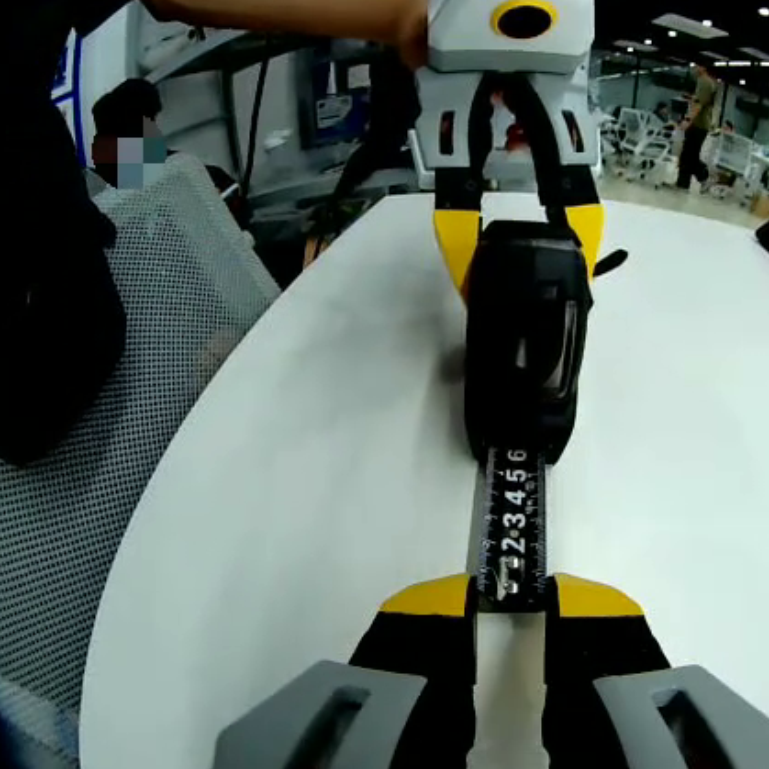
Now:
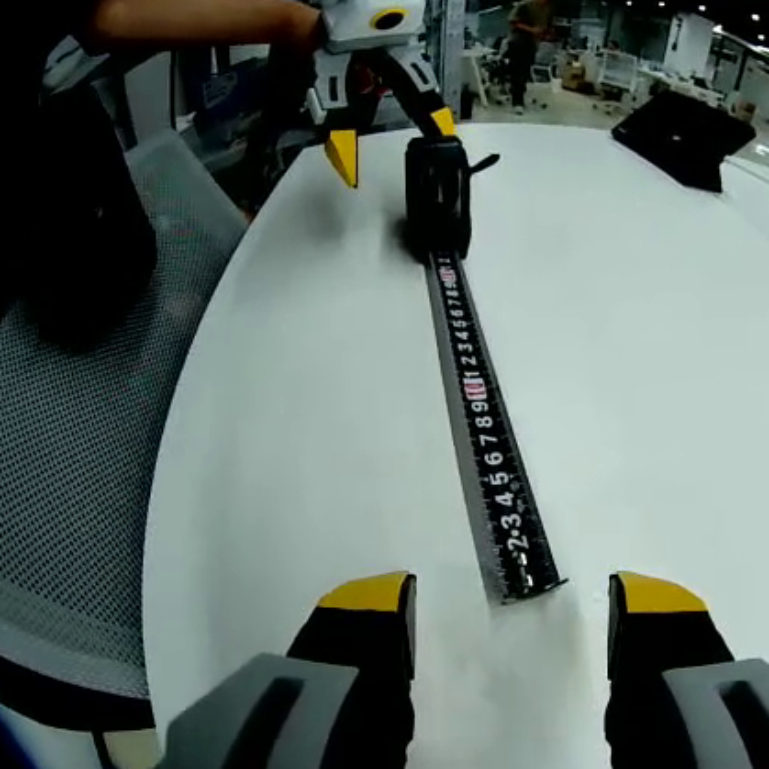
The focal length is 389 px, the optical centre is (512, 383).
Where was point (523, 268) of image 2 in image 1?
[652, 504]
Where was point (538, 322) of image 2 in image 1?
hidden
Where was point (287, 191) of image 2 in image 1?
[338, 257]
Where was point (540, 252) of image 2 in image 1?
[681, 465]
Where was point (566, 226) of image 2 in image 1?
[720, 407]
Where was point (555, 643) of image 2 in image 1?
out of view
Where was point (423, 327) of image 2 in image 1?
hidden
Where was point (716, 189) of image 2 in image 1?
out of view
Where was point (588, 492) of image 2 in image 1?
out of view
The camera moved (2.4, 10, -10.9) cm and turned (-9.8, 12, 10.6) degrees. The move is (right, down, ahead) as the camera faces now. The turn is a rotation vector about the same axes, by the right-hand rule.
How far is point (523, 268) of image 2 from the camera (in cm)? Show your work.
In image 1: (652, 504)
Lens distortion: too large to triangulate
Depth ≈ 27.9 cm
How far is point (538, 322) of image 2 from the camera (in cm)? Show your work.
In image 1: hidden, so can't triangulate
Depth ≈ 24.5 cm
